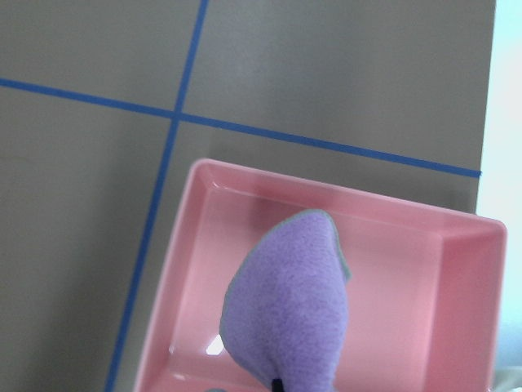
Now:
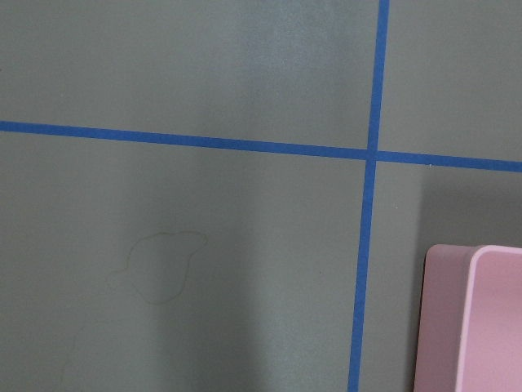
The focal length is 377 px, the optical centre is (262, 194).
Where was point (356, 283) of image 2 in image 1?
[149, 211]
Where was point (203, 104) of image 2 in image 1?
[50, 61]
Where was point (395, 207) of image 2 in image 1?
[189, 155]
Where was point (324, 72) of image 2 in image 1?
[148, 50]
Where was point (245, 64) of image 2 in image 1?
[88, 36]
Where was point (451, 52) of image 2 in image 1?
[245, 48]
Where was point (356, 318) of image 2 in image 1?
[145, 239]
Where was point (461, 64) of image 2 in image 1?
[251, 57]
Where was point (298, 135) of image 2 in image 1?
[120, 93]
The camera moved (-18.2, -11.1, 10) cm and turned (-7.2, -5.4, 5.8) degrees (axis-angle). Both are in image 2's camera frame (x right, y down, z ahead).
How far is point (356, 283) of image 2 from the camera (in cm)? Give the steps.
In image 1: (149, 211)
Lens distortion: small
Without the rotation = (149, 211) rotated by (7.2, 5.4, -5.8) degrees = (187, 173)
Shift in x = 187 - 356 = -169 px
Pixels from centre = 187 - 262 = -75 px
Depth = (focal length · move right - pixels from centre · move ahead) / shift = (377 · (-18.2) - (-75) · 10) / (-169) = (-6861.4 - (-750)) / (-169) = -6111.4 / (-169) = 36.2 cm
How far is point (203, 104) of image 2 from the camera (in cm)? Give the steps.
In image 1: (50, 61)
Lens distortion: small
Without the rotation = (50, 61) rotated by (7.2, 5.4, -5.8) degrees = (71, 34)
Shift in x = 71 - 203 = -132 px
Pixels from centre = 71 - 262 = -191 px
Depth = (focal length · move right - pixels from centre · move ahead) / shift = (377 · (-18.2) - (-191) · 10) / (-132) = (-6861.4 - (-1910)) / (-132) = -4951.4 / (-132) = 37.5 cm
